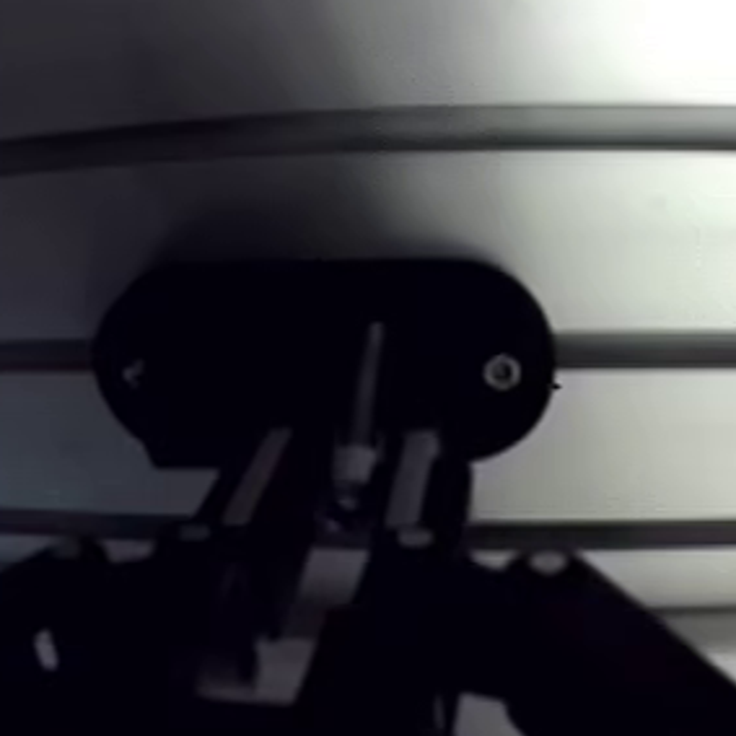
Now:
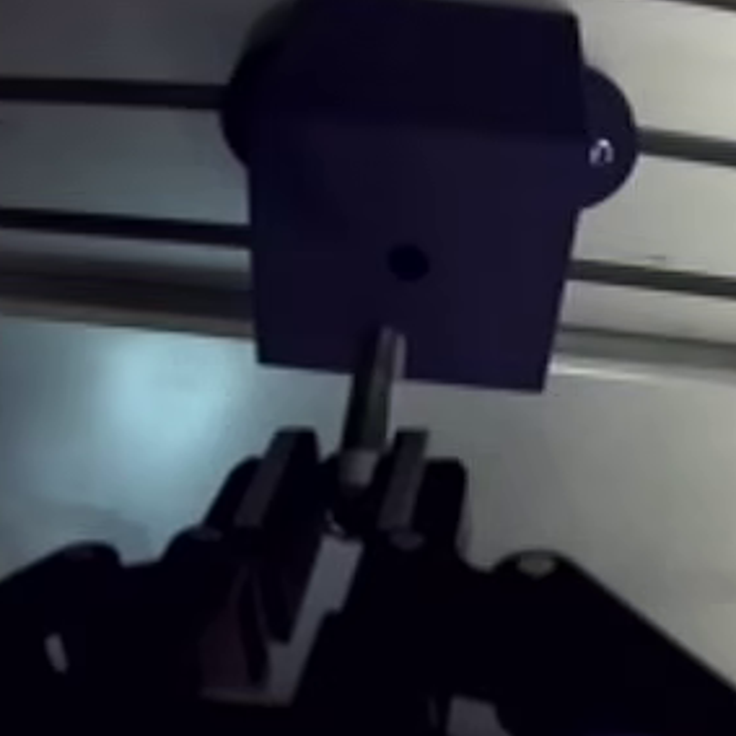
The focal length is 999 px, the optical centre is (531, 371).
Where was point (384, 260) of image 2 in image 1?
out of view
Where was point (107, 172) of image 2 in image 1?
out of view
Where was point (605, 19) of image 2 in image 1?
out of view
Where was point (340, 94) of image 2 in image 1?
out of view
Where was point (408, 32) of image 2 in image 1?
out of view
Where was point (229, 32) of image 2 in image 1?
out of view
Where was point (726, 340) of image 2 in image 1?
out of view
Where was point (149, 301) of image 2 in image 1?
out of view
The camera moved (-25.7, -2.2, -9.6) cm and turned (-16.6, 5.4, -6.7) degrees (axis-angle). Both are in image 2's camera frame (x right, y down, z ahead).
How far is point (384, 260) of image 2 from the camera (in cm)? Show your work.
Same point in image 1: out of view, so can't triangulate
Depth by eye ≈ 22.6 cm
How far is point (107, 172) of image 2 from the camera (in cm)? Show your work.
Same point in image 1: out of view, so can't triangulate
Depth by eye ≈ 28.6 cm
